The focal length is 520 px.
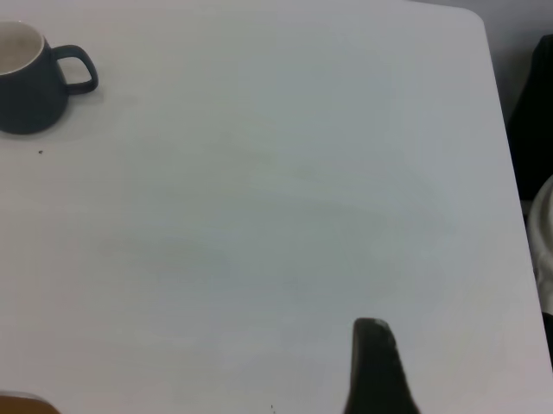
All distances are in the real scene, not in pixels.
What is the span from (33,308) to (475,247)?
42.3cm

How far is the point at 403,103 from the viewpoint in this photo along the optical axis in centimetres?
62.3

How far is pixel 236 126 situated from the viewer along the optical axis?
23.19 inches

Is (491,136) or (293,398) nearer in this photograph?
(293,398)

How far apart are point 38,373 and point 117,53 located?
0.37 meters

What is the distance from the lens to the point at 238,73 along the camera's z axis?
629mm

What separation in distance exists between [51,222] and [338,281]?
283mm

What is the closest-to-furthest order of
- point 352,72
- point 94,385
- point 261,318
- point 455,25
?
point 94,385 < point 261,318 < point 352,72 < point 455,25

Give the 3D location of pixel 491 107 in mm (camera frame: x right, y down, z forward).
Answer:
(260, -124, 629)

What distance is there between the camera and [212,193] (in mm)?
542

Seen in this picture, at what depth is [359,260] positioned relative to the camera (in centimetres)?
51.5

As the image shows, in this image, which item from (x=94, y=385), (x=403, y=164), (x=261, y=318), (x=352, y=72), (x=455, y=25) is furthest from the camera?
(x=455, y=25)

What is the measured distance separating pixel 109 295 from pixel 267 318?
0.475 ft

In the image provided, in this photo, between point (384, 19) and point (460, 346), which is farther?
point (384, 19)

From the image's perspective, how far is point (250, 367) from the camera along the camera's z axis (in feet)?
1.49

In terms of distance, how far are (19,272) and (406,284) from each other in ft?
1.18

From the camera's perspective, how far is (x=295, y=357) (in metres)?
0.46

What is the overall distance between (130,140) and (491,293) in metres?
0.40

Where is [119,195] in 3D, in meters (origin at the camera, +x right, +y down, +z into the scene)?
(-0.154, -0.016, 0.533)

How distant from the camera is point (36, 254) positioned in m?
0.49

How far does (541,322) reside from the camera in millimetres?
496

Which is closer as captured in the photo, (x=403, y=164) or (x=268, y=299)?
(x=268, y=299)

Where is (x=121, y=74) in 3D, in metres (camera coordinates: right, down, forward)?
(-0.175, -0.160, 0.615)
